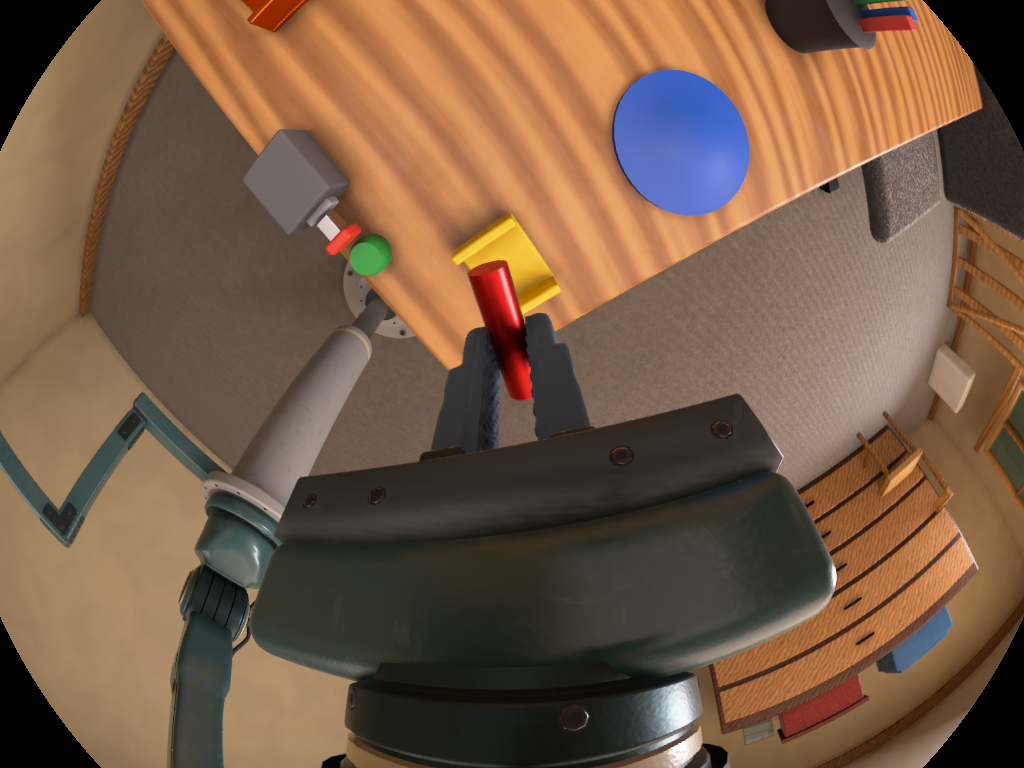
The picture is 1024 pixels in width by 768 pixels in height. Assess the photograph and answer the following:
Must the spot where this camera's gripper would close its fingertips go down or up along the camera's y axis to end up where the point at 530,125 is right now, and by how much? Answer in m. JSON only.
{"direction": "up", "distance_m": 0.229}

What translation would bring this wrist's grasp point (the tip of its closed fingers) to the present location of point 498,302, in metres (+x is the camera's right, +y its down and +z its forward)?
(-0.005, -0.010, -0.027)

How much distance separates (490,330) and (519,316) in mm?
13

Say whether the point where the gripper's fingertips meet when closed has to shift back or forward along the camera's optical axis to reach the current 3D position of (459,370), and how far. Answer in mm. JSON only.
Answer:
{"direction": "back", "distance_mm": 30}

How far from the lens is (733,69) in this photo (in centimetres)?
19.5

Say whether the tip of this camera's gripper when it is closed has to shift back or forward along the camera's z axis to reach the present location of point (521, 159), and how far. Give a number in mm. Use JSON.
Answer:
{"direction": "forward", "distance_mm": 130}

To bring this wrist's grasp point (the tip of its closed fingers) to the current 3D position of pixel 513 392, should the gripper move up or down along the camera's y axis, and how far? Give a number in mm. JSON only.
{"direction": "down", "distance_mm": 24}

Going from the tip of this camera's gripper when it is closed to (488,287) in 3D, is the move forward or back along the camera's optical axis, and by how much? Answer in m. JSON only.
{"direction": "back", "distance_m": 0.031}

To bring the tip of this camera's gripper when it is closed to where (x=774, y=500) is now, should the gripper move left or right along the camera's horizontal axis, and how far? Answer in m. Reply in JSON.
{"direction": "right", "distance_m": 0.042}

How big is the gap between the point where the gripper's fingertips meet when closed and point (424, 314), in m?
0.259

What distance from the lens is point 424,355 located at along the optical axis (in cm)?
127.4

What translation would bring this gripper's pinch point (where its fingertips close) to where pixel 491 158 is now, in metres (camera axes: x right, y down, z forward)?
(-0.020, -0.200, 0.129)

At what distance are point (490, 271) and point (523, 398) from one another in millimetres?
59

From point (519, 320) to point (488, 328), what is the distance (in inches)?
0.50

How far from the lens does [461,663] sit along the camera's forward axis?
0.035 metres

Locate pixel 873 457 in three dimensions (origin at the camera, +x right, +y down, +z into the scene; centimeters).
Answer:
(281.7, 57.3, 150.7)

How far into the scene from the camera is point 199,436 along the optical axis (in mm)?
1582

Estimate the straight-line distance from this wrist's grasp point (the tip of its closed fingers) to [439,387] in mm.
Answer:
1251

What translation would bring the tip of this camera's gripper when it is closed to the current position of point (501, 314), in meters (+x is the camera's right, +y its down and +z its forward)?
(-0.004, -0.006, -0.024)

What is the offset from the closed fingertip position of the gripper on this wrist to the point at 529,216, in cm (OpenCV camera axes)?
(1.8, -15.1, 16.6)
